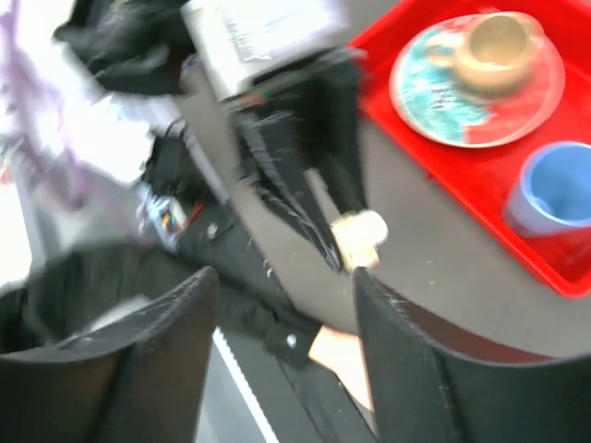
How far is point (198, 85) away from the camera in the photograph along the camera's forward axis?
0.69 meters

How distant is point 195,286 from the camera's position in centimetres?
11.6

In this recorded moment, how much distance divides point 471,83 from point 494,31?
7.7 centimetres

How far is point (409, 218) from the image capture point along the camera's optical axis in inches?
20.50

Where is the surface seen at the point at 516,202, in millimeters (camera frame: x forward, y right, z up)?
(405, 250, 25)

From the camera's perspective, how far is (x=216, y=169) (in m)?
0.62

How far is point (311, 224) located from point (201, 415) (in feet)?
1.41

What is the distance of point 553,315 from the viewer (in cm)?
44.5

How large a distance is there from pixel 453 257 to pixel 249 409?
0.35 m

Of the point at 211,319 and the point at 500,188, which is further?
the point at 500,188

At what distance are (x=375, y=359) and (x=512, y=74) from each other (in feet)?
1.54

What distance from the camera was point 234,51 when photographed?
0.550 ft

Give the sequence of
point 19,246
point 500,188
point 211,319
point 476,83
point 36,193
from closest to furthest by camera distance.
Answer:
point 211,319 → point 476,83 → point 500,188 → point 19,246 → point 36,193

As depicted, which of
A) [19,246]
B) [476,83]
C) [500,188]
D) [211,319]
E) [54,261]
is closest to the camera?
[211,319]

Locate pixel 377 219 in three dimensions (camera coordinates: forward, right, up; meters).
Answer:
(0.205, 0.046, 0.003)

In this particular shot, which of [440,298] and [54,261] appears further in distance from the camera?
[54,261]

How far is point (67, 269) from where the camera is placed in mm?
588

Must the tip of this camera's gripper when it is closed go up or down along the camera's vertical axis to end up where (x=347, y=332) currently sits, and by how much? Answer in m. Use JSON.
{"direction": "down", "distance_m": 0.130}

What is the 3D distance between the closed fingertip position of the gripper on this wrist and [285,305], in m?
0.36

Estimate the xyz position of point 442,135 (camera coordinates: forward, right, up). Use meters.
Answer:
(0.513, 0.210, 0.127)

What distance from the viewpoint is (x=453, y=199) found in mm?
512

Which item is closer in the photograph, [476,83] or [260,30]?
[260,30]

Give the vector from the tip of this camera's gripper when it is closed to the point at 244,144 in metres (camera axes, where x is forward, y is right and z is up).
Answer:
(0.069, -0.027, 0.069)

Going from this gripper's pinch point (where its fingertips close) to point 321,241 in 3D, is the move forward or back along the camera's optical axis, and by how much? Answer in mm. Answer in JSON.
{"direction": "forward", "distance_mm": 84}

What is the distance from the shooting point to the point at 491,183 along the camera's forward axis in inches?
19.72

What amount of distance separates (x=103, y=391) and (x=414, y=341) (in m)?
0.06

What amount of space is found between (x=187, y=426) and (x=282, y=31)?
0.471 ft
